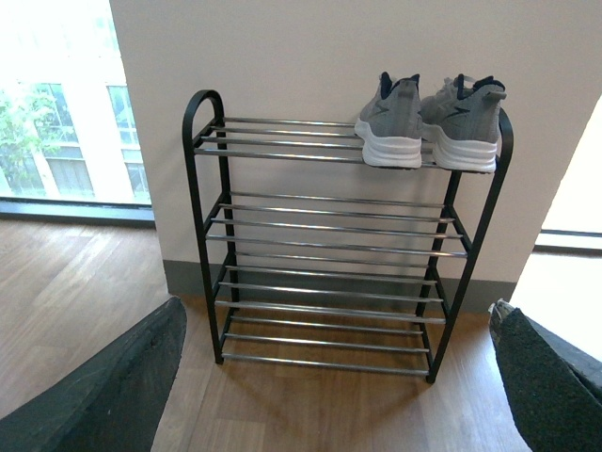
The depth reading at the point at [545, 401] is 78 millimeters.
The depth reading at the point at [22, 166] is 1328 millimeters.
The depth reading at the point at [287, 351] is 863 millimeters.
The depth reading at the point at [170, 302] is 96 millimeters.
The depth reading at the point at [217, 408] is 749 millimeters.
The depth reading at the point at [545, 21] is 604 millimeters.
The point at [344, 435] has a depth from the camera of 704 millimeters.
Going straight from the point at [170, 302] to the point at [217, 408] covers 746 millimeters.
